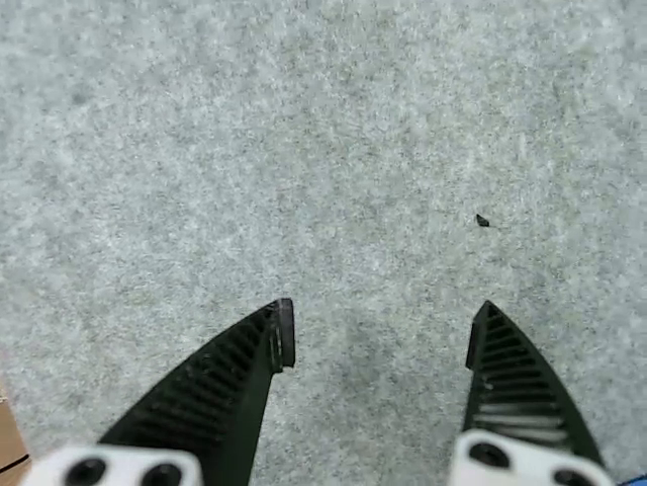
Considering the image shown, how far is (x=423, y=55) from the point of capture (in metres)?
0.178

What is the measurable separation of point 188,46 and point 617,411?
0.226 meters

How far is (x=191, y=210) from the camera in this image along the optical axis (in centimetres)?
18.1

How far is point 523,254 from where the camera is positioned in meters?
0.184

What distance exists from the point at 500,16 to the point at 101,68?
15.5 centimetres

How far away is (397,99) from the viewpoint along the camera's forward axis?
0.179 m

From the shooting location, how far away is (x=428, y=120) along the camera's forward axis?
180mm

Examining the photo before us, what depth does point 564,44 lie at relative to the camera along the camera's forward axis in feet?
0.586

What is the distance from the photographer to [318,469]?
0.622 ft

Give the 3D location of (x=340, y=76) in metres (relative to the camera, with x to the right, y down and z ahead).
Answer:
(0.011, -0.062, 0.178)

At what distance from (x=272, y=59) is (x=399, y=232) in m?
0.084

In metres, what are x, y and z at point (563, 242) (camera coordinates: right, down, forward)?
(0.100, 0.002, 0.184)

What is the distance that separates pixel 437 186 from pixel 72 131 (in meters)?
0.144

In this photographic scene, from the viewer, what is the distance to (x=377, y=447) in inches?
7.44

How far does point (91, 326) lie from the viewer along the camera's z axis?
0.607 feet

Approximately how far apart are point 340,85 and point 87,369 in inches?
5.96

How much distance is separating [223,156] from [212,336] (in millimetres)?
72

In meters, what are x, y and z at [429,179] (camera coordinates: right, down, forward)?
(0.046, -0.023, 0.182)
